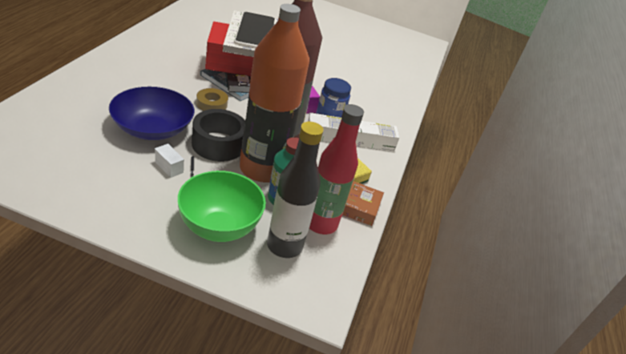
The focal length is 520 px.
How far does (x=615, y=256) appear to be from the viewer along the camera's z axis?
0.515m

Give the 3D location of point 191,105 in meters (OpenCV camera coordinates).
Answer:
(-0.232, -0.138, 0.998)

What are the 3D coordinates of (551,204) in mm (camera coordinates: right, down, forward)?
(355, 41, 765)

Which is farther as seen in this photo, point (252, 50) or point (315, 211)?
point (252, 50)

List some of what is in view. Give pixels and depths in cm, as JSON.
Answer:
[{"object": "bottle", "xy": [337, 172], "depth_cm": 78.0}, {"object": "phone", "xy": [252, 29], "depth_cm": 112.5}, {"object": "block", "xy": [169, 160], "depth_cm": 88.7}, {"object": "bowl", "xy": [220, 205], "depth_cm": 86.3}]

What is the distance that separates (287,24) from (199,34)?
24.05 inches

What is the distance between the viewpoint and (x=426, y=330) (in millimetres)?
1393

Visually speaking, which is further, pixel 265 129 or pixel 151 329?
pixel 151 329

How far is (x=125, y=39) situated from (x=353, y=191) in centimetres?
68.5

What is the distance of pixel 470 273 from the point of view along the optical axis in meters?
1.133

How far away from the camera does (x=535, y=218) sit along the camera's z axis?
81.7 centimetres

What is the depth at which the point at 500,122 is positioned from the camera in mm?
1474

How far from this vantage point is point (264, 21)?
116.7 centimetres

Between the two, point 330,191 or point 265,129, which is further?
point 265,129

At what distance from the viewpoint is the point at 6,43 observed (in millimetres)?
2306

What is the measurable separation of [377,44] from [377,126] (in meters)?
0.481

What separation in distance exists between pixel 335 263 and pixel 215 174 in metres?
0.242

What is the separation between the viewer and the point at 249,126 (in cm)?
87.9
